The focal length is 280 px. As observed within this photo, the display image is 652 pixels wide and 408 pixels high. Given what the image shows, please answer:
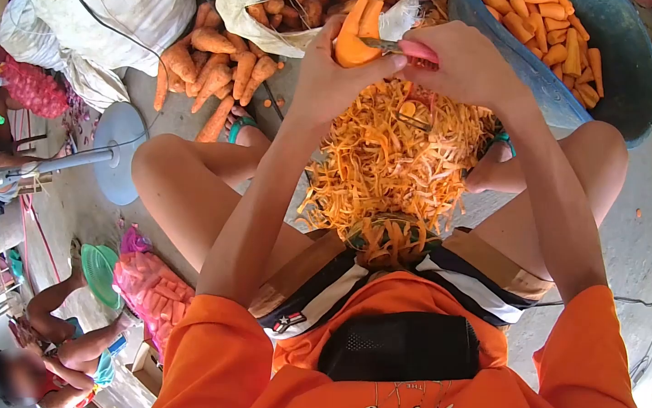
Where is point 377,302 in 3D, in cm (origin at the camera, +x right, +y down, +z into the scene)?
(6.9, 13.6, 36.9)

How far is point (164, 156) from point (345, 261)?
1.052 feet

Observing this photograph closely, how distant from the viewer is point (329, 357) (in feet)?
1.11

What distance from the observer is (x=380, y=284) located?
1.295ft

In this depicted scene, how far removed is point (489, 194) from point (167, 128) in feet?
3.55

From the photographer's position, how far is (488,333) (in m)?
0.33

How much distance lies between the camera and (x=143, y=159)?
312 millimetres

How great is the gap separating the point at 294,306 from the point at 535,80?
67.1 cm

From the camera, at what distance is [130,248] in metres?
0.94

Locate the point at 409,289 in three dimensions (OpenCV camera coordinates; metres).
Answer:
(0.115, 0.121, 0.372)

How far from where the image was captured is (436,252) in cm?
45.1

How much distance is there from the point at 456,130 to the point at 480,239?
1.161 feet

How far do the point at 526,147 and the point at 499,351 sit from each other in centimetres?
29.3

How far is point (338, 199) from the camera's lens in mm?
773

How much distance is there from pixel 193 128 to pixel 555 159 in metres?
0.96

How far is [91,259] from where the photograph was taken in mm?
1044

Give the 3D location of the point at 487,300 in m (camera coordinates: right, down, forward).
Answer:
(0.227, 0.138, 0.336)

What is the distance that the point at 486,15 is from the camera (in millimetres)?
377
